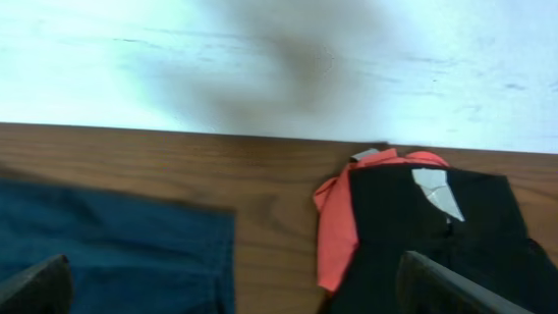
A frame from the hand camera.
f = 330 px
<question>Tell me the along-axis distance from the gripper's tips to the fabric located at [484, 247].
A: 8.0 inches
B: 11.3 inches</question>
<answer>A</answer>
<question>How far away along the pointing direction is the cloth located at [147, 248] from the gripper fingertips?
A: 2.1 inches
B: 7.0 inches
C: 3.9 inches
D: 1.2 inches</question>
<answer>B</answer>
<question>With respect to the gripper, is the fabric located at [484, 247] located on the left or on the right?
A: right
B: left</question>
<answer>A</answer>
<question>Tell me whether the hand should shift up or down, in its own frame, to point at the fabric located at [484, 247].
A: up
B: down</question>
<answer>B</answer>
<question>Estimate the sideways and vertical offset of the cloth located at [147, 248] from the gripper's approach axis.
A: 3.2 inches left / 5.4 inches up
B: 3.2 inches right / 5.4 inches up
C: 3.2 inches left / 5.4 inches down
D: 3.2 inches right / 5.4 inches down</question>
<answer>C</answer>
